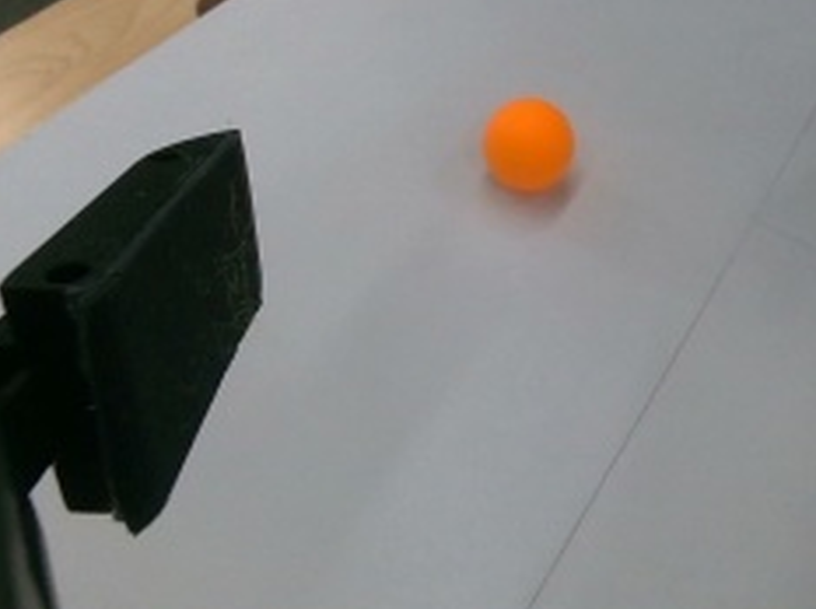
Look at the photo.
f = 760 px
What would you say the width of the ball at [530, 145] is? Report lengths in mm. 37 mm.
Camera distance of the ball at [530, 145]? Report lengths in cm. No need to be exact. 32 cm.
